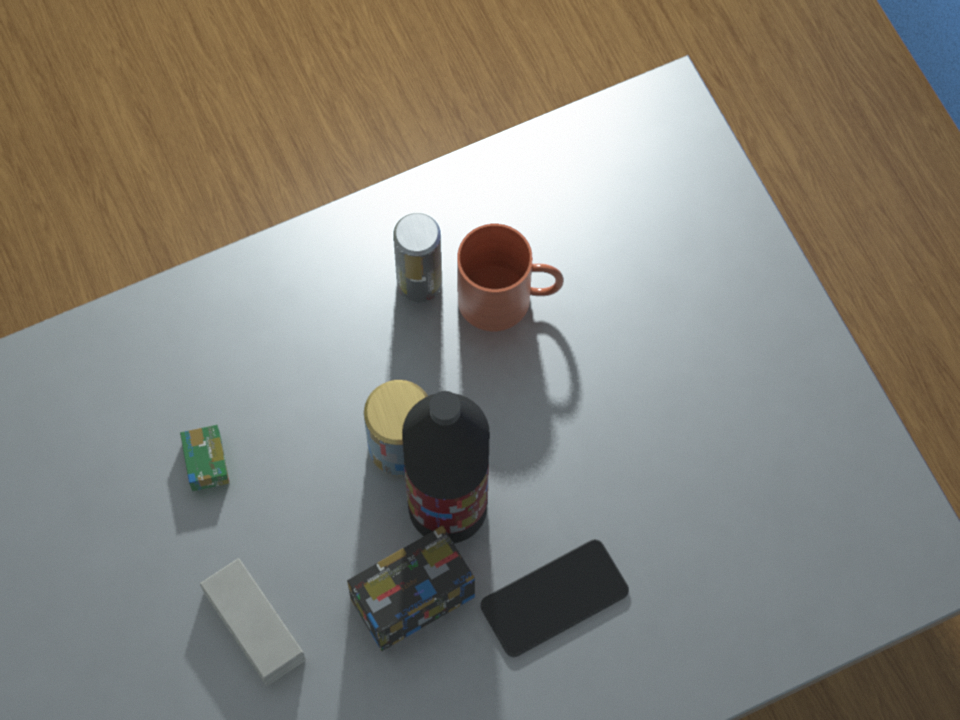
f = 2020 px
So how far away from us is the mug at column 498, row 268 in this picture?
A. 8 feet
B. 17 feet
C. 11 feet
D. 5 feet
A. 8 feet
depth from camera for the box at column 204, row 457
A. 7 feet
B. 12 feet
A. 7 feet
Guess how far the block at column 253, row 622 is from the lens.
A. 14 feet
B. 7 feet
B. 7 feet
